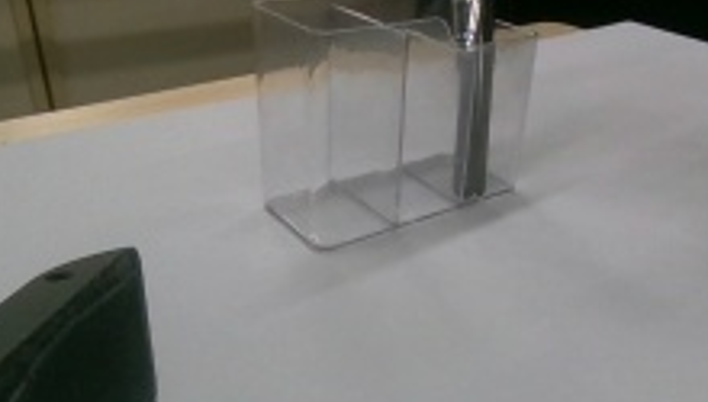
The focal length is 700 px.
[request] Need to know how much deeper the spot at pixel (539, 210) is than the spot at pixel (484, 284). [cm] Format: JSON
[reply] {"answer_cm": 6}
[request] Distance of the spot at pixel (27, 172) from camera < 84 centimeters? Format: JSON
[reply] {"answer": true}
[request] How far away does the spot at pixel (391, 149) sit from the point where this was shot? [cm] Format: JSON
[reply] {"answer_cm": 31}
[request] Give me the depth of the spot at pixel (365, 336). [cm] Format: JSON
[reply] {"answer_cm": 27}
